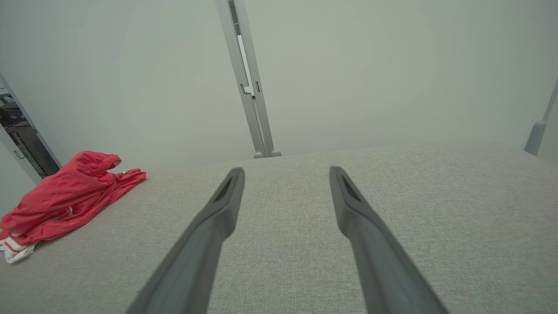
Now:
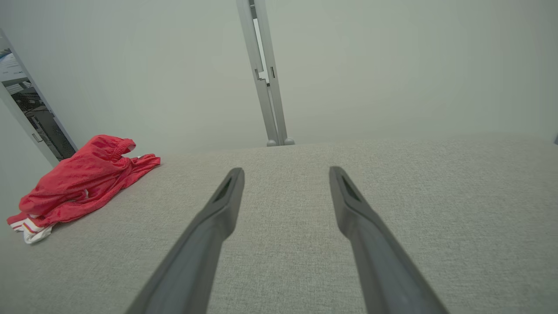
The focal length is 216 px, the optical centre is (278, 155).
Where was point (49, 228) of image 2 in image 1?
[31, 247]
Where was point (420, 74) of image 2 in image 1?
[397, 87]
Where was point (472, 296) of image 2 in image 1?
[440, 294]
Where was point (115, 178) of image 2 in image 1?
[100, 194]
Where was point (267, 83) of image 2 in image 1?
[253, 95]
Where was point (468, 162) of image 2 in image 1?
[439, 169]
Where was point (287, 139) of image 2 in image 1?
[273, 151]
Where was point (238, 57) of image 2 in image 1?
[223, 72]
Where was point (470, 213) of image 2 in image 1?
[439, 217]
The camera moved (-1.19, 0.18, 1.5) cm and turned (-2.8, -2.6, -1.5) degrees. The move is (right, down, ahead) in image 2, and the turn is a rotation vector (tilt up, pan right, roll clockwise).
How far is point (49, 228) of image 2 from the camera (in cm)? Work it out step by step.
In image 1: (31, 247)
Lens distortion: too large to triangulate
Depth ≈ 35.5 cm
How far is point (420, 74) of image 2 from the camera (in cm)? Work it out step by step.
In image 1: (397, 87)
Lens distortion: small
With the camera's turn undone = (397, 87) rotated by (2.8, 2.6, 1.5) degrees = (414, 77)
Disparity in x = 414 − 420 = -6 px, too small to triangulate
Depth ≈ 62.9 cm
